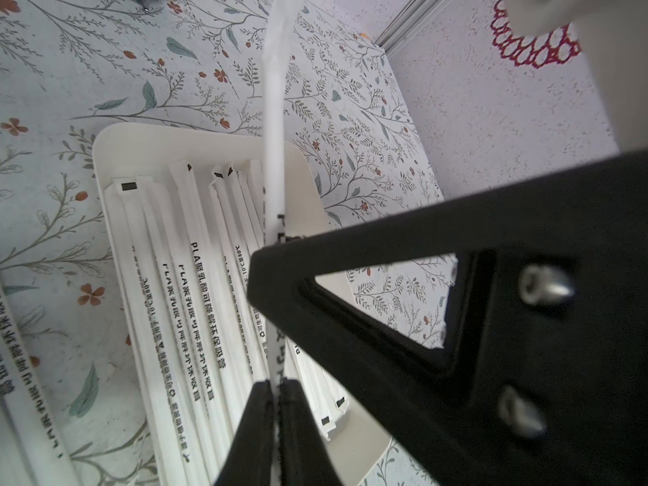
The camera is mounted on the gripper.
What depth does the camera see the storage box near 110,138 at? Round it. 0.15 meters
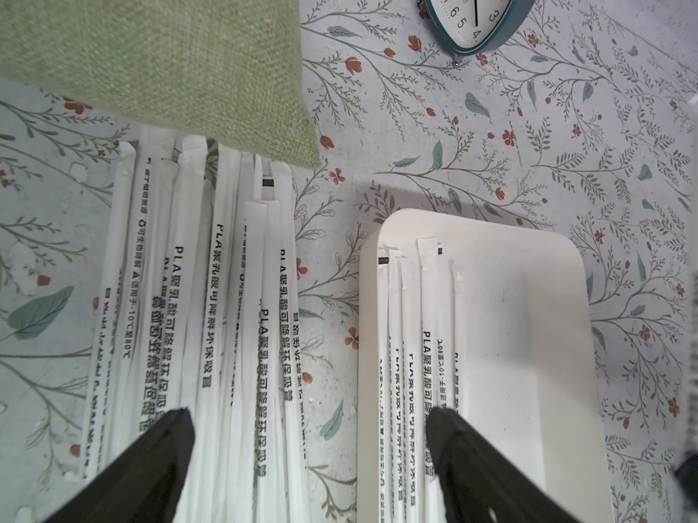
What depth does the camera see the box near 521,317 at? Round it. 0.27 meters
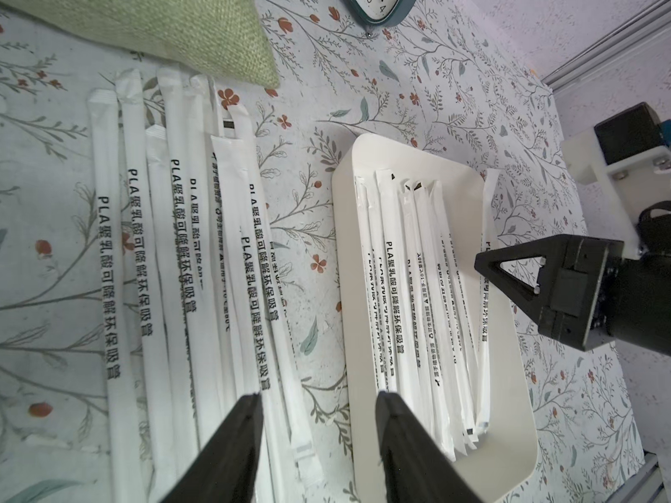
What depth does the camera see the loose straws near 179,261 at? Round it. 0.16 meters
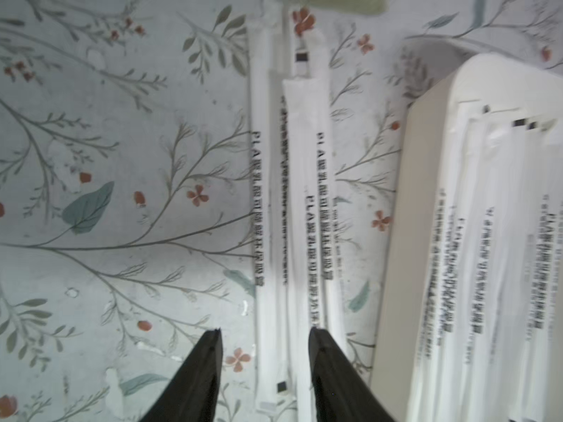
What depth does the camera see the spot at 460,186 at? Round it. 0.17 meters
